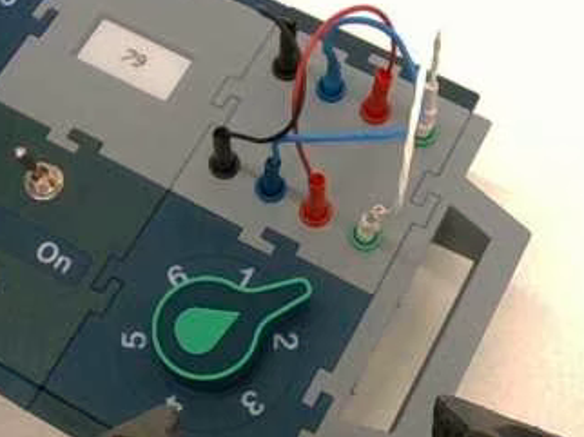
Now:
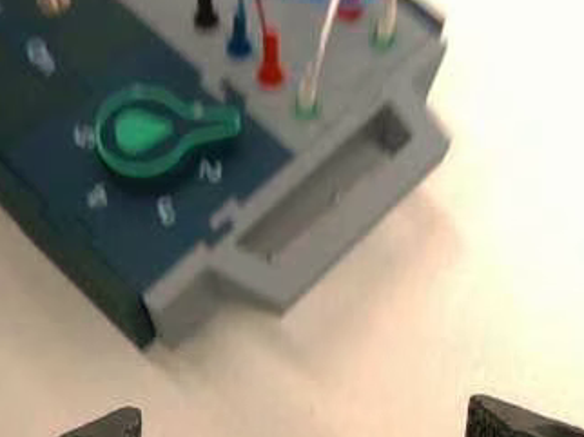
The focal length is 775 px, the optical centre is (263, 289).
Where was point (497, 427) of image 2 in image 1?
on the gripper
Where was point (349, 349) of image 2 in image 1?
hidden
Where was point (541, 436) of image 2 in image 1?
on the gripper
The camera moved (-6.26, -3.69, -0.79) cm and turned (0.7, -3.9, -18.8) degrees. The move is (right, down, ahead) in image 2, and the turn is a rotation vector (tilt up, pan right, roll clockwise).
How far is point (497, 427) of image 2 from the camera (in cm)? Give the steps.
Match in image 1: it moves with the camera, so can't triangulate
Depth by eye: about 12.7 cm
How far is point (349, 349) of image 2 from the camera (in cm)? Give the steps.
Match in image 1: hidden, so can't triangulate
Depth by eye: about 42.8 cm
